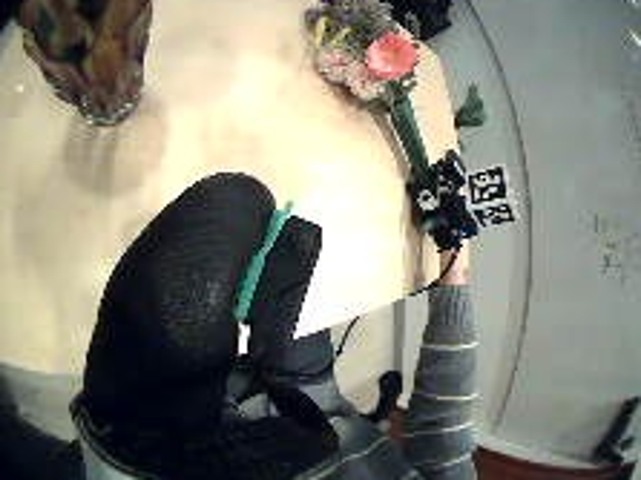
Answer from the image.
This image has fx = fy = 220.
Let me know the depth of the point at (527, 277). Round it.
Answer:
Estimated at 81 centimetres.
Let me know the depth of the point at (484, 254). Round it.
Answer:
Estimated at 101 centimetres.
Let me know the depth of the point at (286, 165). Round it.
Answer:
Estimated at 28 centimetres.
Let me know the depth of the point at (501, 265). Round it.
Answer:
Estimated at 93 centimetres.
